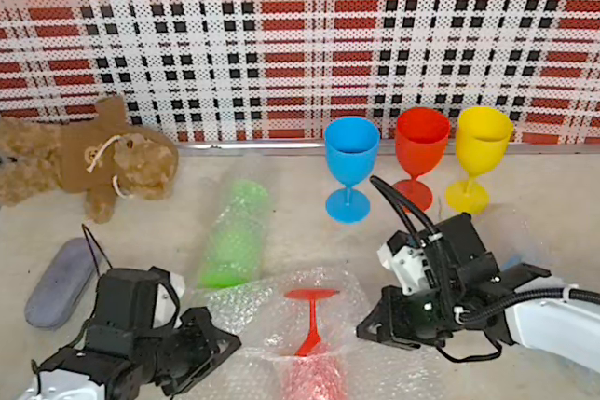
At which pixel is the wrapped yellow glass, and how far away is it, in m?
(479, 153), 1.053 m
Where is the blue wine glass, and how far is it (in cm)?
(347, 205), 114.6 cm
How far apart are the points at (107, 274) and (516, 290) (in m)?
0.416
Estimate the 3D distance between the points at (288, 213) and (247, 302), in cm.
28.5
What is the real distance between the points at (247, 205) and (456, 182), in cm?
37.3
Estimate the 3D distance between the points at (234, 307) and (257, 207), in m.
0.226
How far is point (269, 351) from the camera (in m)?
0.868
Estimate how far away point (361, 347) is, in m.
0.888
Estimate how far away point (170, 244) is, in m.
1.110
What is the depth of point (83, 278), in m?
1.031
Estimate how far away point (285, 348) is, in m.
0.885
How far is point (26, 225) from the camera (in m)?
1.126
